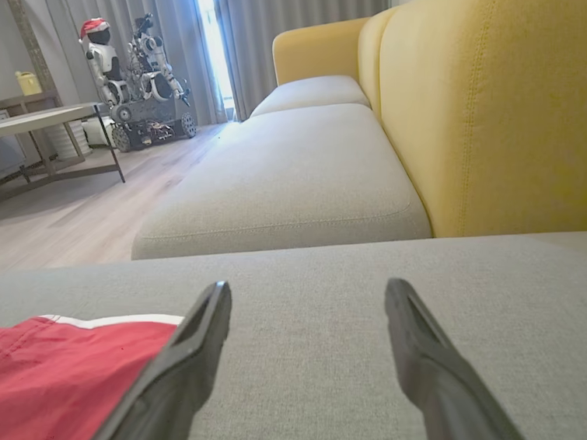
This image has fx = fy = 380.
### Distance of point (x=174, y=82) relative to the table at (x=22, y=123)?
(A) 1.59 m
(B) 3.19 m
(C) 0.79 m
A

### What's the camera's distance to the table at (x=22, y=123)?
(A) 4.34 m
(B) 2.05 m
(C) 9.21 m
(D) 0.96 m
B

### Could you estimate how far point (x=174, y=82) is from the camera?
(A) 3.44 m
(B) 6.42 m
A

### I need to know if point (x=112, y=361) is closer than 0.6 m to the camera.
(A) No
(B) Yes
B

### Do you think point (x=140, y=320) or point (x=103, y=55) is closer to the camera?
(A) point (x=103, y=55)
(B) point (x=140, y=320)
B

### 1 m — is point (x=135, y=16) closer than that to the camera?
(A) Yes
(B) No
B

